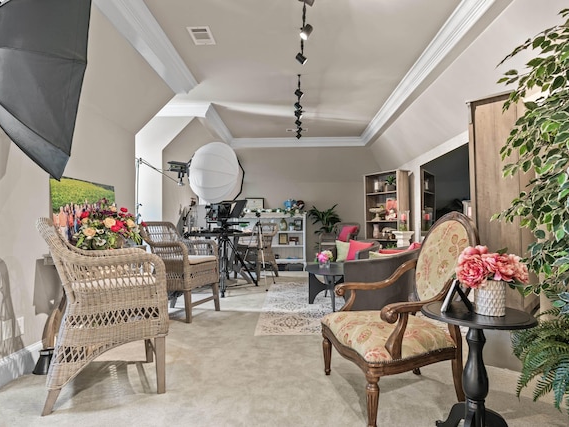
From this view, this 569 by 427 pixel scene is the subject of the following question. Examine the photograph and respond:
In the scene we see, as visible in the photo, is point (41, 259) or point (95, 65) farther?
point (95, 65)

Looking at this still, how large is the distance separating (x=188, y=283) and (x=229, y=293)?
5.06 feet

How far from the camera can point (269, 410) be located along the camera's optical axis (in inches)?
74.2

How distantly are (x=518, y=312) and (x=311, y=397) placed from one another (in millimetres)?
1084

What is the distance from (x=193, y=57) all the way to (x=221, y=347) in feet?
9.05

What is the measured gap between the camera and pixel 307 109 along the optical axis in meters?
5.67

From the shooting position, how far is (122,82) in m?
3.50

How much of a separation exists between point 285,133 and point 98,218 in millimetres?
4882

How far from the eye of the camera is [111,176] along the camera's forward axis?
3.66 meters

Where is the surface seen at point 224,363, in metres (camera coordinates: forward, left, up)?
(2.53, 0.39, -0.98)

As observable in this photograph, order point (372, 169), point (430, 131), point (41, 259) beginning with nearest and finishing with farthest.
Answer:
point (41, 259), point (430, 131), point (372, 169)

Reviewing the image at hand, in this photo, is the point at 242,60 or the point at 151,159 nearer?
the point at 242,60

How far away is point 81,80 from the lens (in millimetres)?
1527

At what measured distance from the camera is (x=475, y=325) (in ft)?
4.45

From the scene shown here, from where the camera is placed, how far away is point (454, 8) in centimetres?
296

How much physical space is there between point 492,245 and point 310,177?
6110 millimetres

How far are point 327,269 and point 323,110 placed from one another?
274cm

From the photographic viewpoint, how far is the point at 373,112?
581 cm

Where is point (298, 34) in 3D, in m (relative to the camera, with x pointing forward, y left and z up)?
(3.37, -0.12, 1.55)

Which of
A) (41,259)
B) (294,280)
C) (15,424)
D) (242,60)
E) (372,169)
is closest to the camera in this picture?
(15,424)

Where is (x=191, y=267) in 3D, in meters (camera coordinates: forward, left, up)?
(3.63, 0.87, -0.50)

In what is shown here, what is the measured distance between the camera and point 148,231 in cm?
427

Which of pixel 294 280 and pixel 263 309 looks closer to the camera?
pixel 263 309
